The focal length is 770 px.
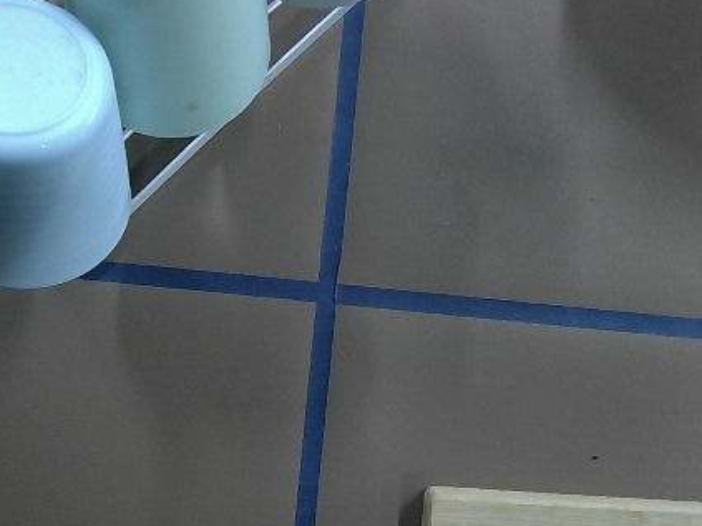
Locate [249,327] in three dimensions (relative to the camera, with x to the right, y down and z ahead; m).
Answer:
(-0.048, 0.030, 0.360)

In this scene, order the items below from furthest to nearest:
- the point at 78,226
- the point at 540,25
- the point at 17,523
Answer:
the point at 540,25, the point at 17,523, the point at 78,226

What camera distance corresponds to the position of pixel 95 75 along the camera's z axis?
219 millimetres

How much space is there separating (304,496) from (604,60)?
250mm

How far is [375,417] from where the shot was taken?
36.2cm

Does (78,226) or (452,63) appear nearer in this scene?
(78,226)

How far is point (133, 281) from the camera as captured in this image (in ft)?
1.176

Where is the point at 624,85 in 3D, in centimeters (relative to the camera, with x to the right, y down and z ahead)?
(12.9, -8.4, 37.7)

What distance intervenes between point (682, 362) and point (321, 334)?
0.171m

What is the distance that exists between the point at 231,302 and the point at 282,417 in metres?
0.059

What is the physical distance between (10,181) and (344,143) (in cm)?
18.3

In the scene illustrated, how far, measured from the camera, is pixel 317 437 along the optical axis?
36.0 cm

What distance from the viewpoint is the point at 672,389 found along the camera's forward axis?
37.1cm

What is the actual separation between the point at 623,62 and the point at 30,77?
27.6 cm

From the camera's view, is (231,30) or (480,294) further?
(480,294)

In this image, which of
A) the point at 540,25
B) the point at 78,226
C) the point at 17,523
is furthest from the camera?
the point at 540,25

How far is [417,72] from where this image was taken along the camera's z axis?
0.371 metres

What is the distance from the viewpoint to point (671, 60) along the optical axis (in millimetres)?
378

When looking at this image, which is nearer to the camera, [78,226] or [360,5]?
[78,226]

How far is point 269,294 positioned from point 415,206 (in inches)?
3.17

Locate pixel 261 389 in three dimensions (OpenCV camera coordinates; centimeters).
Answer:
(-4.2, 5.9, 35.9)

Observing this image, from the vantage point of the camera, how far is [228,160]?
364mm

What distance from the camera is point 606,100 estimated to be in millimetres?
376
